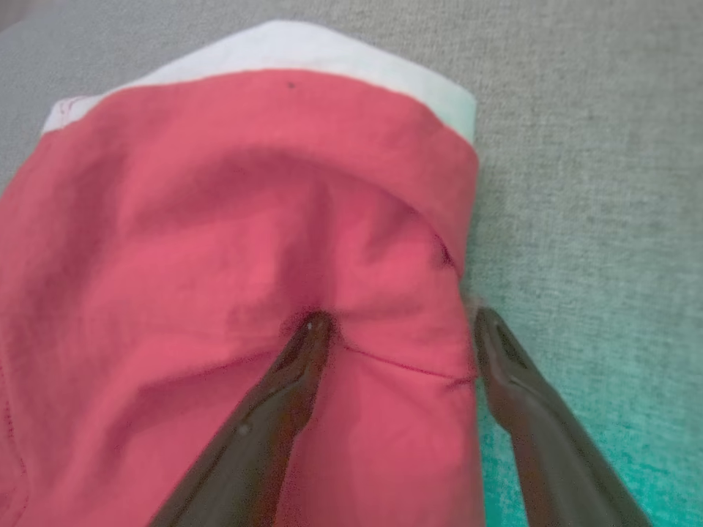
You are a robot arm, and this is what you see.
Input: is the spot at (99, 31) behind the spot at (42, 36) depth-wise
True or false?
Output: false
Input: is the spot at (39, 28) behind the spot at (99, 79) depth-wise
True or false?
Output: true
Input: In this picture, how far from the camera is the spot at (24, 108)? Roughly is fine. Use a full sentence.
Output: The spot at (24, 108) is at a depth of 26 centimetres.
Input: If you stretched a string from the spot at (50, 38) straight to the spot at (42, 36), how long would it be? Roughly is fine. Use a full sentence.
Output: A string stretched from the spot at (50, 38) to the spot at (42, 36) would measure 2 centimetres.
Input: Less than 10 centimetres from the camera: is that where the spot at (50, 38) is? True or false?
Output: false
